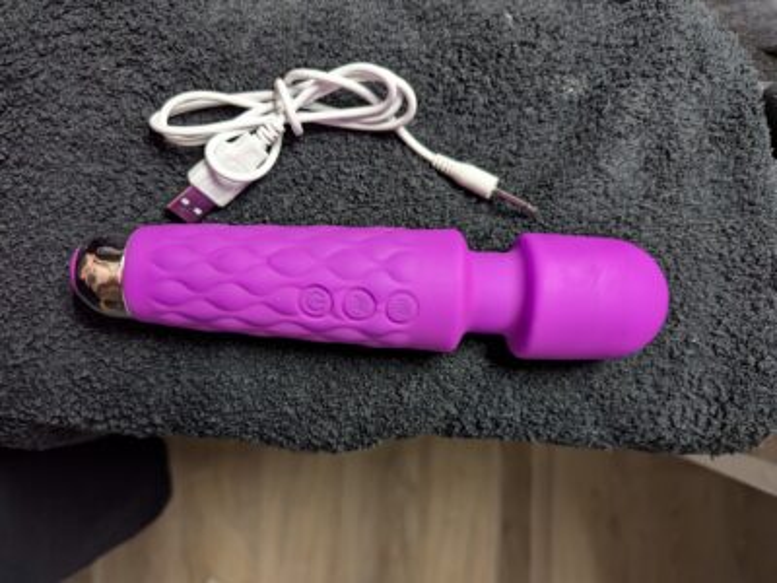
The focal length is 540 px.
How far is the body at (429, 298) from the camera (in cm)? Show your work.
Opposite edges: (121, 274), (669, 302)
Physical size: about 18.7 cm
Size in pixels = sqrt((669 - 121)^2 + (302 - 274)^2) = 549 px
Distance = focal length * physical size / size in pixels = 540 * 18.7 / 549 = 18.4 cm
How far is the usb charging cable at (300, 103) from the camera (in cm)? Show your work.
Opposite edges: (168, 210), (530, 203)
Physical size: about 13.8 cm
Size in pixels = sqrt((530 - 168)^2 + (210 - 203)^2) = 362 px
Distance = focal length * physical size / size in pixels = 540 * 13.8 / 362 = 20.6 cm
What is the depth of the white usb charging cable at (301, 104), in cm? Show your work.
Opposite edges: (168, 209), (528, 201)
Physical size: about 13.7 cm
Size in pixels = sqrt((528 - 168)^2 + (209 - 201)^2) = 360 px
Distance = focal length * physical size / size in pixels = 540 * 13.7 / 360 = 20.6 cm
